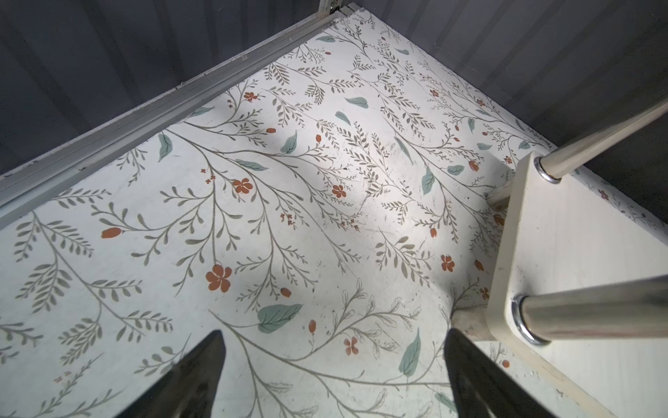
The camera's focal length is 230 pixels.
What's the depth of the spot at pixel column 397, row 208 in this frame? Tell me briefly. Maybe 247mm.
What's the depth of the spot at pixel column 533, row 70 in this frame? Tell me briefly. Maybe 385mm.
What's the depth of the spot at pixel column 521, row 275 in this frame? Tell me briefly. Maybe 170mm.
What's the depth of the spot at pixel column 575, row 194 in this frame? Tell me briefly. Maybe 234mm.
What's the depth of the spot at pixel column 423, row 14 in this frame? Tell me briefly. Maybe 418mm.
What's the depth of the spot at pixel column 267, row 229 in this frame? Tell me briefly. Maybe 198mm.
Depth of the spot at pixel column 469, row 63 from the viewer? Tell me briefly. Maybe 427mm.
How much is the distance from the spot at pixel column 533, row 70 to the spot at pixel column 521, row 275? Tell me briefly. Estimated: 387mm.
